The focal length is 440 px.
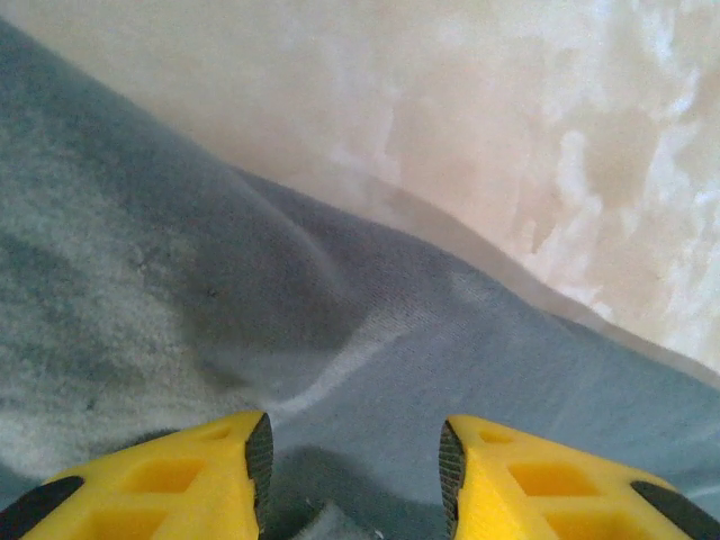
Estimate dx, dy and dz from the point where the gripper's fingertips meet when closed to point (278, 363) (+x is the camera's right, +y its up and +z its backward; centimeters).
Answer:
(-1.9, 1.2, -1.3)

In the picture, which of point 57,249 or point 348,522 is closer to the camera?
point 57,249

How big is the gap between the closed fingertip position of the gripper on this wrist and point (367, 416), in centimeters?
3.2

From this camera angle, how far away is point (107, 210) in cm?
8.4

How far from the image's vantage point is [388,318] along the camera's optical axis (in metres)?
0.117

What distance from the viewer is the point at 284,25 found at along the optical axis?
96 millimetres

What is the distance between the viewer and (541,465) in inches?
2.80

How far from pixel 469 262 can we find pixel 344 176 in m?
0.050

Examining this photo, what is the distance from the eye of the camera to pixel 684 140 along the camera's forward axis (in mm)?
170

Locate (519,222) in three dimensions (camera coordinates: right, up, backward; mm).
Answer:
(53, 16, -141)

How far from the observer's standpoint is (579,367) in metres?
0.162

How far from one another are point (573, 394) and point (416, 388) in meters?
0.074

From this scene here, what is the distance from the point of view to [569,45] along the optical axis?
0.134m

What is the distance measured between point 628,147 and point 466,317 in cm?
9.1

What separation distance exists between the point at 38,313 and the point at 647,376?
217mm

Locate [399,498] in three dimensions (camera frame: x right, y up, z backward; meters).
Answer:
(0.015, -0.072, -0.141)

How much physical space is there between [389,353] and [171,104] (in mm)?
80

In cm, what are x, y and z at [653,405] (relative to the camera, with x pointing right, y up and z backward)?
(13.2, -5.8, -19.3)

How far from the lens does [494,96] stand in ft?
0.412

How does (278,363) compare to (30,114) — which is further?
(278,363)

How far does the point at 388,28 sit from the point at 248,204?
0.182ft

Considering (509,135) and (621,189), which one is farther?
(621,189)

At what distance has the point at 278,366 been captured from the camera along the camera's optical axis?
10.7 cm

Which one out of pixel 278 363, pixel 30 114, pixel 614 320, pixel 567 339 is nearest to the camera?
pixel 30 114

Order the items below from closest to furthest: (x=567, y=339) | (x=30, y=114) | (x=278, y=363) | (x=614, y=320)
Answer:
(x=30, y=114) → (x=278, y=363) → (x=567, y=339) → (x=614, y=320)

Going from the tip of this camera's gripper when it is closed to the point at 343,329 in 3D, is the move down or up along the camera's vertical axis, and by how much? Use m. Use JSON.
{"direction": "up", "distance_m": 0.020}

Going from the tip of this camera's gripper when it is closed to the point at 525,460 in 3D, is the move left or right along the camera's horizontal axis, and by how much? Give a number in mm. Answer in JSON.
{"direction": "right", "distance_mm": 27}
